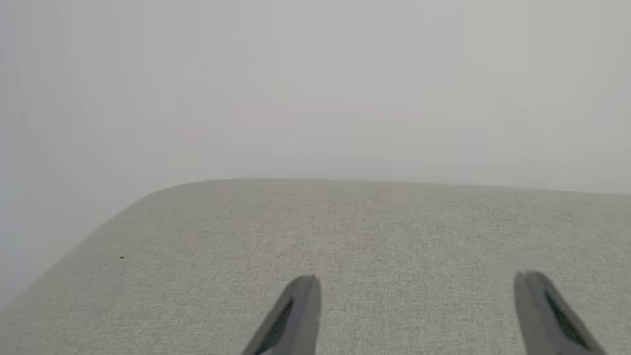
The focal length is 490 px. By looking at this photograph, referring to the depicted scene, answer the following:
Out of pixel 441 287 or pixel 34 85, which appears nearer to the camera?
pixel 441 287

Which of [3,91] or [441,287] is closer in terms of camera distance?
[441,287]

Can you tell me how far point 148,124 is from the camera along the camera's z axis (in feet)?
2.329

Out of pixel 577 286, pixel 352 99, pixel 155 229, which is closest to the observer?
pixel 577 286

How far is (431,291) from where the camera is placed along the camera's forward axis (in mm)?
318

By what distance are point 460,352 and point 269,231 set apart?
214 mm

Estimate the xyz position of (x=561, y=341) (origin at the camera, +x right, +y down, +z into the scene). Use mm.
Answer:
(38, 26, 68)

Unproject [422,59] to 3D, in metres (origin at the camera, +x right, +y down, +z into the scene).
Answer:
(0.136, -0.151, 0.615)

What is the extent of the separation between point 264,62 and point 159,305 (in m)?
0.377

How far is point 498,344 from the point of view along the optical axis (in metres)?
0.265

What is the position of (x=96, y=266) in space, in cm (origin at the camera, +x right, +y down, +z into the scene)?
(-17.2, 7.2, 42.6)

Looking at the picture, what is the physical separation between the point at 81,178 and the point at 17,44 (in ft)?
0.602

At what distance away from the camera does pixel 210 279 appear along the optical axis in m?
0.377

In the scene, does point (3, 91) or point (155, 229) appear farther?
point (3, 91)

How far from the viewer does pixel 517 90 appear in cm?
61.0

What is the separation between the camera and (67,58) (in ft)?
2.233

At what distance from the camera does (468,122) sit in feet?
2.093

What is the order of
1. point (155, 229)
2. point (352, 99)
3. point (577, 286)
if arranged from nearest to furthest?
point (577, 286) < point (155, 229) < point (352, 99)

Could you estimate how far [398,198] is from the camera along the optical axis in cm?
45.5

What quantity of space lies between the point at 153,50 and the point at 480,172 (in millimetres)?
451

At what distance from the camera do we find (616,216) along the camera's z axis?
0.368 meters

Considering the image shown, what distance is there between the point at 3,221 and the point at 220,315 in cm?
59.7

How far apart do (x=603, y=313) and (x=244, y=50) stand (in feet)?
1.703
